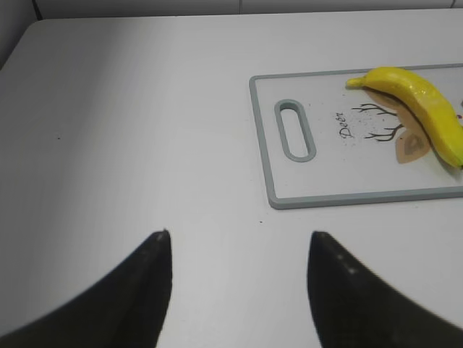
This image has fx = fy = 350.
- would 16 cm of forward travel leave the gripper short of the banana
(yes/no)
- yes
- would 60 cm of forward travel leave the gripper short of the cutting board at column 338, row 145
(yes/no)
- no
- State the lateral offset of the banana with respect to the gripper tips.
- right 23.8 cm
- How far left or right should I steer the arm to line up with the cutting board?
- right 12.6 cm
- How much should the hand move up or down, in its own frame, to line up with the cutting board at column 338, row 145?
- down 6.1 cm
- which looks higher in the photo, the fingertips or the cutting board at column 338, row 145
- the cutting board at column 338, row 145
